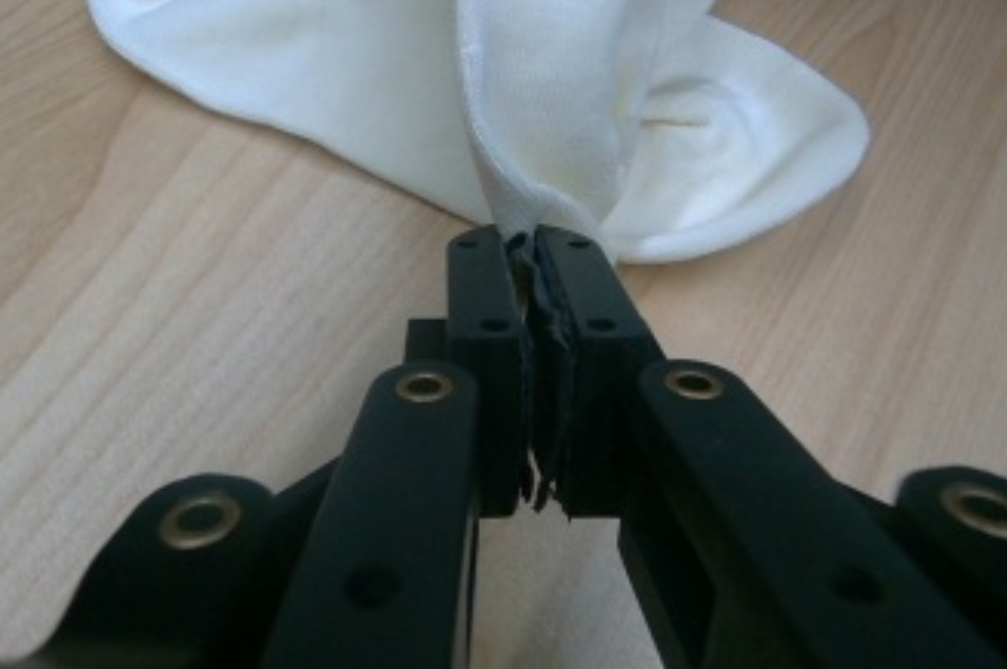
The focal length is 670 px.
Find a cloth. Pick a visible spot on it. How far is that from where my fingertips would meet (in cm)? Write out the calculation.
Where the fingertips would meet: pixel (502, 272), depth ≈ 10.8 cm
Cloth: pixel (511, 65), depth ≈ 11.0 cm
Ahead = object depth - fingertip depth = 11.0 - 10.8 = 0.2 cm
Right of the fingertips ≈ 0.2 cm
Down from the fingertips ≈ -3.4 cm
Total distance = √(ahead² + right² + down²) = √(0.2² + 0.2² + (-3.4)²) = 3.4 cm
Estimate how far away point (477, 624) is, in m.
0.104
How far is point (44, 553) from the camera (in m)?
0.103
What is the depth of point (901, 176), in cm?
15.7
